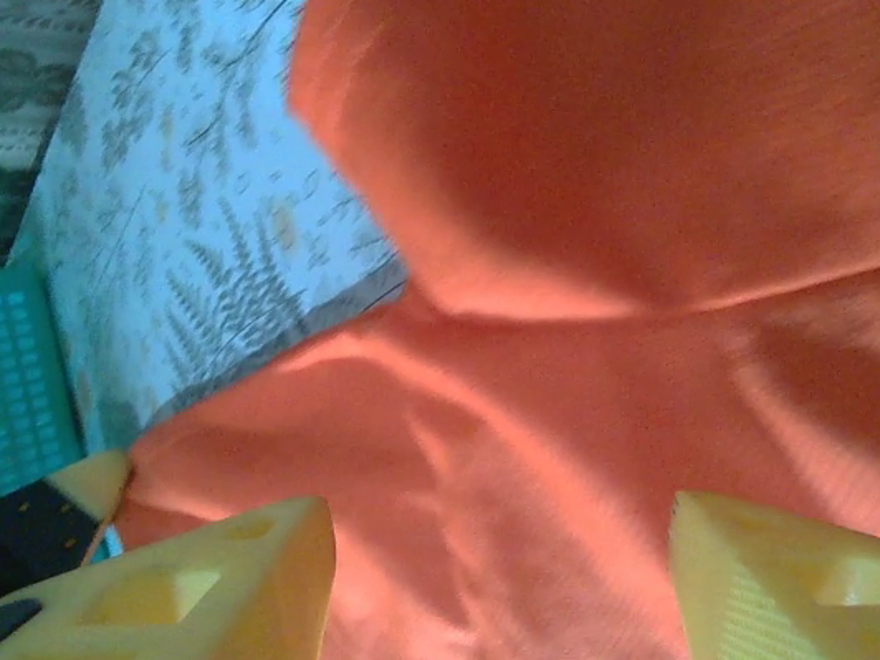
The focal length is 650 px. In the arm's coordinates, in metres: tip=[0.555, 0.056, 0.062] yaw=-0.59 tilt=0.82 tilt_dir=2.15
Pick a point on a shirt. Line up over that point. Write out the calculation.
Shirt: at (655, 148)
Going straight down, the gripper lands at: (645, 445)
Offset right in the image ~ 0.003 m
Offset up in the image ~ 0.054 m
Image right, in the arm's axes = (cos(yaw), sin(yaw)) = (cos(-0.59), sin(-0.59)) = (0.831, -0.556)
Image up, in the arm's axes = (-sin(yaw), cos(yaw)) = (0.556, 0.831)
Move = offset right * image right + offset up * image up = 0.003 * (0.831, -0.556) + 0.054 * (0.556, 0.831) = (0.033, 0.043) m
Goal = tip + move = (0.555, 0.056) + (0.033, 0.043) = (0.588, 0.099) m
Distance to move = sqrt(0.033**2 + 0.043**2) = 0.054 m
Lined up before the move (within 0.02 m)? 0.054 >= 0.02, so no
